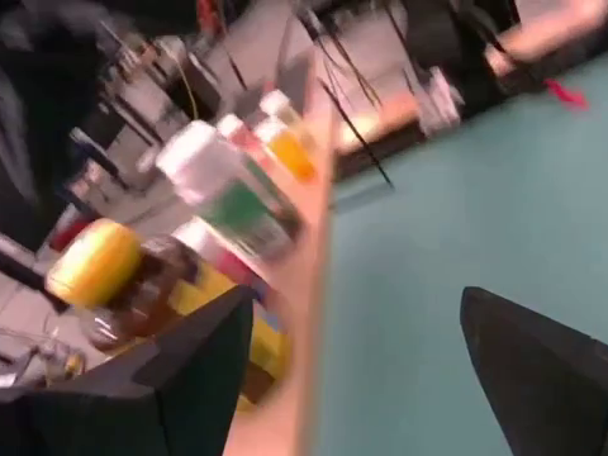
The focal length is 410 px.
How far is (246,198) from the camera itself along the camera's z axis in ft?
1.026

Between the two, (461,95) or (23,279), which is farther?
(23,279)

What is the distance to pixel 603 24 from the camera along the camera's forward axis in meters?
0.447

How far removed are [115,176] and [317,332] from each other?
175.20 inches

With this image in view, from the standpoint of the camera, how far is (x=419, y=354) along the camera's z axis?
381 millimetres

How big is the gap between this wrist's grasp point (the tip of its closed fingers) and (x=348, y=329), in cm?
35.6

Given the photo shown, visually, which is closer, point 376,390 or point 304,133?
point 376,390

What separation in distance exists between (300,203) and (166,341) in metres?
0.312

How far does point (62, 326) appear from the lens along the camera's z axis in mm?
3207

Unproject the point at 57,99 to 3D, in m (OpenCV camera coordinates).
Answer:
(-0.120, -0.062, 0.203)

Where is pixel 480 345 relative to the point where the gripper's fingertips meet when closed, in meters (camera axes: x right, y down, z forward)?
(0.026, 0.007, -0.015)

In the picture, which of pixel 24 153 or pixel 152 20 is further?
pixel 24 153

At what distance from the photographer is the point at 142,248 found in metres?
0.221

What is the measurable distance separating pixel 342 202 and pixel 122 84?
160.22 inches

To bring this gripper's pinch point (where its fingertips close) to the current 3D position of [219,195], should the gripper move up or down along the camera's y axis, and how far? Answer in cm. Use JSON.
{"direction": "up", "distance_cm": 4.4}

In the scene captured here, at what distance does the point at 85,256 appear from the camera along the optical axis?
0.202 meters

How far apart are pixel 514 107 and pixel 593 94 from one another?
0.278 feet

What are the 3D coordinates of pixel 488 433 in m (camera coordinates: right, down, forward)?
(0.142, 0.159, 0.307)

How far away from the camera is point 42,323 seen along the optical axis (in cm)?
335.4

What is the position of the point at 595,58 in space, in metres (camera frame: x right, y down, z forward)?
(0.344, -0.200, 0.465)

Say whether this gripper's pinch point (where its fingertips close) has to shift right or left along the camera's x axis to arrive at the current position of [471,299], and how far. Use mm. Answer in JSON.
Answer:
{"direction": "right", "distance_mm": 26}

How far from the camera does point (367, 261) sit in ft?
1.624

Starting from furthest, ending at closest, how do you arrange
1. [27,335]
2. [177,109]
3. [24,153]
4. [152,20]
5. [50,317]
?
[177,109], [50,317], [27,335], [24,153], [152,20]

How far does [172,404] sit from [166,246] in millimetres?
174

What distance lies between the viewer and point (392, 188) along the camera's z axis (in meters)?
0.551

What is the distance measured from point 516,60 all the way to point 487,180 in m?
0.185

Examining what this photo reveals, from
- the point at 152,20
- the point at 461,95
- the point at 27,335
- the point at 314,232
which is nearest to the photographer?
the point at 152,20
